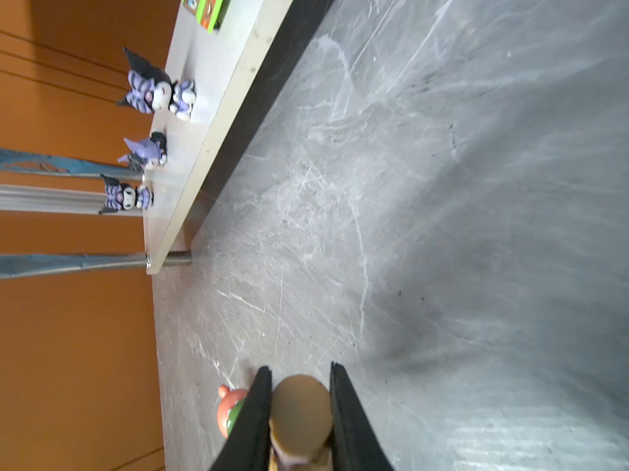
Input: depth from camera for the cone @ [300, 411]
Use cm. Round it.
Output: 8 centimetres.
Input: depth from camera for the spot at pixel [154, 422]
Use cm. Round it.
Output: 62 centimetres.
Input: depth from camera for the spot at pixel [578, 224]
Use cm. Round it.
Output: 10 centimetres.
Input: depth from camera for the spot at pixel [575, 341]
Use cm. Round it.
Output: 11 centimetres.
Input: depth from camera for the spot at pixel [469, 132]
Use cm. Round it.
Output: 13 centimetres.
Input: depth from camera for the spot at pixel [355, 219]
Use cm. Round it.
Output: 18 centimetres.
